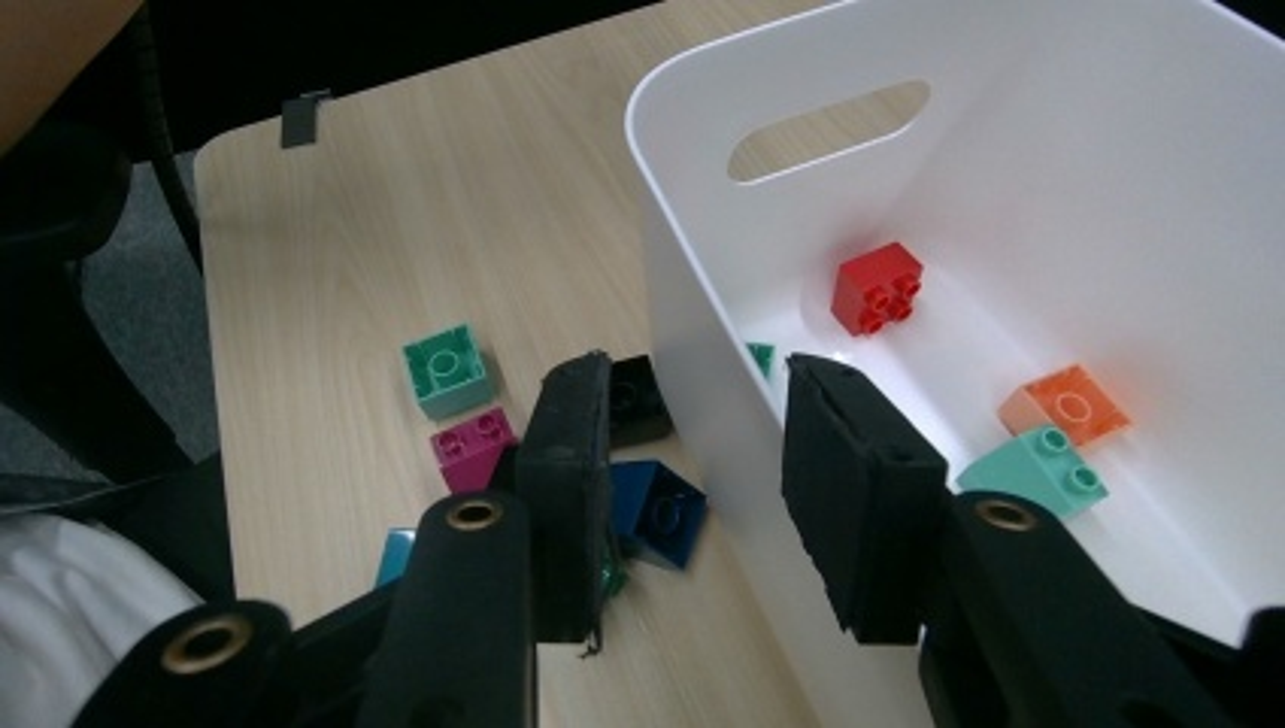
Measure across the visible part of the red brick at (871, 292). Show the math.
Actual span: about 4.0 cm
Endpoints: (830, 308), (918, 274)
Span in the image = sqrt((918 - 830)^2 + (308 - 274)^2) = 94 px
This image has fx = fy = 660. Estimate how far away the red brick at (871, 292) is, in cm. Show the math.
Depth = focal length * actual span / span in the image = 660 * 4.0 / 94 = 28.1 cm
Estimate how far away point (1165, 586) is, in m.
0.24
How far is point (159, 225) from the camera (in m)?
1.26
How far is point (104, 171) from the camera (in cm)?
32.3
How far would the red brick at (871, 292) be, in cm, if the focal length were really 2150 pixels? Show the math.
Depth = focal length * actual span / span in the image = 2150 * 4.0 / 94 = 91.5 cm
